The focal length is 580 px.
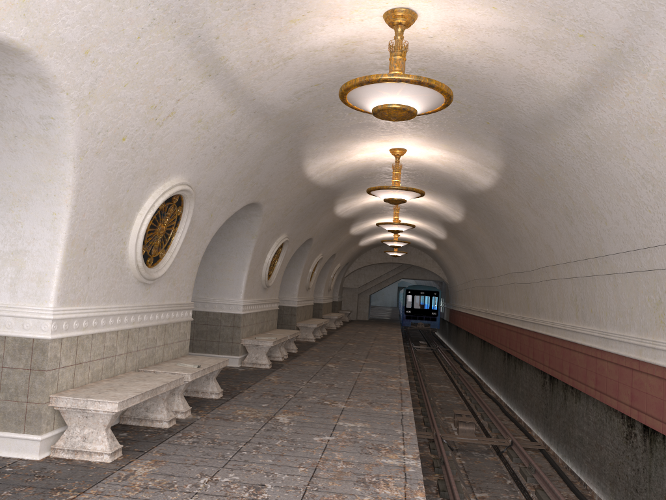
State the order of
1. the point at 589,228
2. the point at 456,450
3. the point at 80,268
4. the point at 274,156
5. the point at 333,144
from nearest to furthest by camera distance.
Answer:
the point at 80,268 < the point at 589,228 < the point at 274,156 < the point at 333,144 < the point at 456,450

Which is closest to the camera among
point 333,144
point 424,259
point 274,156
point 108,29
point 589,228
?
point 108,29

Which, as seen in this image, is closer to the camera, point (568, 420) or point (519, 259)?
point (568, 420)

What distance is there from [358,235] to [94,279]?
1626 centimetres

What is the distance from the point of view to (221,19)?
4.55 metres

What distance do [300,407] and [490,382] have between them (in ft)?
35.3

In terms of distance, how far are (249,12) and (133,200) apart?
216 cm

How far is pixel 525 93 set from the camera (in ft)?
19.9

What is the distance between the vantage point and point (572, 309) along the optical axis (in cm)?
896

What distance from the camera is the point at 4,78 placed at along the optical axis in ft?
12.7

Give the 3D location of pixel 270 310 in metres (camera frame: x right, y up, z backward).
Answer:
(-1.41, -1.37, -13.13)

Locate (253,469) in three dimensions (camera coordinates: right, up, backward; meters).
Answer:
(-0.66, -1.83, -4.80)

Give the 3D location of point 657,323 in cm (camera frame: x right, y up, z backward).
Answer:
(341, -77, -605)

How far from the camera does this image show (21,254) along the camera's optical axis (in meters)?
4.83

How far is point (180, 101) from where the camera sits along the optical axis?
525 centimetres

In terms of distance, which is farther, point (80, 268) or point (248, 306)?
point (248, 306)

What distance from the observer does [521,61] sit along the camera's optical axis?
544 cm

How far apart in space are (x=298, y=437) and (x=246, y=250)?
5254 mm

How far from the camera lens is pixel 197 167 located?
6.55 m

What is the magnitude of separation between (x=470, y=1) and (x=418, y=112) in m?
0.98

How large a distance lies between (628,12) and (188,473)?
15.5ft

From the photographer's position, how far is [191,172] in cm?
651
